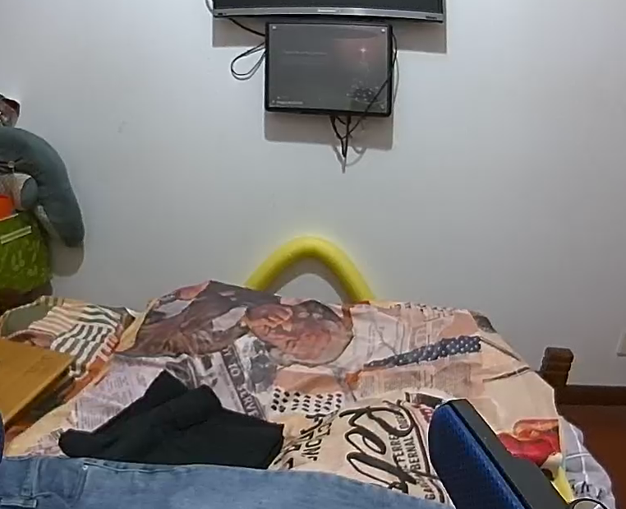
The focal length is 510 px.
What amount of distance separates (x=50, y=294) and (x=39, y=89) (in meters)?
0.837

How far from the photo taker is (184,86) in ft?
5.348

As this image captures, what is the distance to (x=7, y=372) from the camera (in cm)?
80.5

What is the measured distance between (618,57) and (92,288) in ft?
7.091

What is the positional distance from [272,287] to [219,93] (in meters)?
0.691

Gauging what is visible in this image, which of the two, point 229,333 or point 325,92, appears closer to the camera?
point 229,333

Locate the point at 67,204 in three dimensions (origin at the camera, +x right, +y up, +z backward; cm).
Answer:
(-87.2, 18.6, -165.5)

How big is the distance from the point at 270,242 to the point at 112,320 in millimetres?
710

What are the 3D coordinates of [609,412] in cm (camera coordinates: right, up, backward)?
(120.3, -59.4, -169.2)

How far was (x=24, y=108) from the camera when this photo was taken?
1684mm

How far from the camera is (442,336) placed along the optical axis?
861 mm

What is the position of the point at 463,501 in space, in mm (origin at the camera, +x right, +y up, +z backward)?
(36, -54, -100)

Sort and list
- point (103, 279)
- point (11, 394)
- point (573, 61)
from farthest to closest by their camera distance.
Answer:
point (103, 279) → point (573, 61) → point (11, 394)

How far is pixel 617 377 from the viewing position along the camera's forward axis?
175.0cm

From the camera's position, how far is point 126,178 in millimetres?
1722

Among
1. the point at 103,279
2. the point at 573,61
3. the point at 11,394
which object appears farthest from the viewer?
the point at 103,279

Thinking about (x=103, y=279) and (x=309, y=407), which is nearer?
(x=309, y=407)

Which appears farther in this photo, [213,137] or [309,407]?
[213,137]

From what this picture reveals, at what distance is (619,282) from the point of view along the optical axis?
1.655 m

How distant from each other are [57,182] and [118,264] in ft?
1.279

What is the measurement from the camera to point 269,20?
1.496 metres

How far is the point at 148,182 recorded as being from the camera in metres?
1.719

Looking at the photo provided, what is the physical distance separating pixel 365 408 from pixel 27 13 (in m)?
1.881
